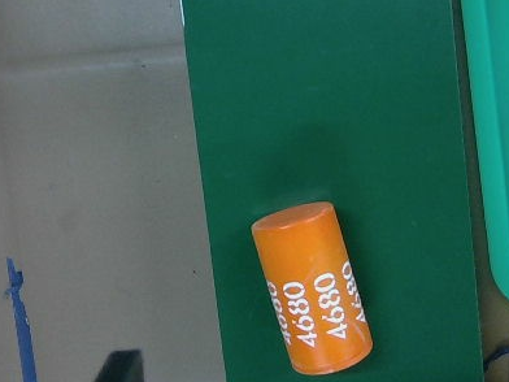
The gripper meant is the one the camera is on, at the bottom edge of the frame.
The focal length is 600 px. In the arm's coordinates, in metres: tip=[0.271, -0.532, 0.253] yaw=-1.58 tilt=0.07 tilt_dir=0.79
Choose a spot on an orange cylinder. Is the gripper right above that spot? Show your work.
Orange cylinder: pixel (309, 277)
Spot straight below the gripper: (318, 244)
Error right in the picture ≈ -0.005 m
Error up in the picture ≈ -0.016 m
Picture right, in the arm's axes = (cos(yaw), sin(yaw)) = (cos(-1.58), sin(-1.58)) = (-0.009, -1.000)
Picture up, in the arm's axes = (-sin(yaw), cos(yaw)) = (1.000, -0.009)
Move = error right × picture right + error up × picture up = -0.005 × (-0.009, -1.000) + (-0.016) × (1.000, -0.009) = (-0.016, 0.005) m
Goal = tip + move = (0.271, -0.532) + (-0.016, 0.005) = (0.255, -0.527) m
Length of the move = √((-0.016)² + 0.005²) = 0.017 m
Lined up (within 0.02 m)? 0.017 < 0.02, so yes
